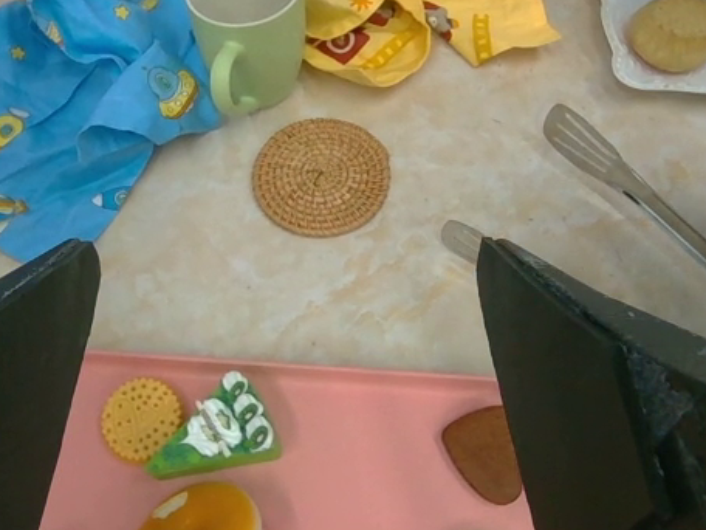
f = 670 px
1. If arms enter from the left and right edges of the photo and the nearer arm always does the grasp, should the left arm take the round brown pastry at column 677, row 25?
No.
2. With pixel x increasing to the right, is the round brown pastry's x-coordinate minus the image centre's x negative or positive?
Positive.
